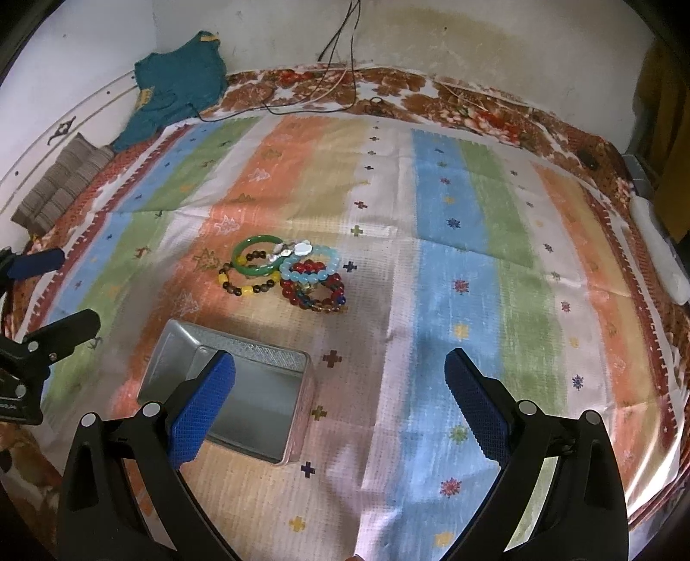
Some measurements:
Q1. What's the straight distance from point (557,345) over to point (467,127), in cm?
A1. ~61.1 cm.

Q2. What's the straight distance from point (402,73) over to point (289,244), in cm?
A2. ~77.8 cm.

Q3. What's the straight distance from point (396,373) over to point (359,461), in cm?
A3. ~9.4 cm.

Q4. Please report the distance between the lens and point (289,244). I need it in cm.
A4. ~33.9 cm.

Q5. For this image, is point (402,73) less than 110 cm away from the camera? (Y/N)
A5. Y.

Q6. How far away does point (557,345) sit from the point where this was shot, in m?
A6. ~0.261 m.

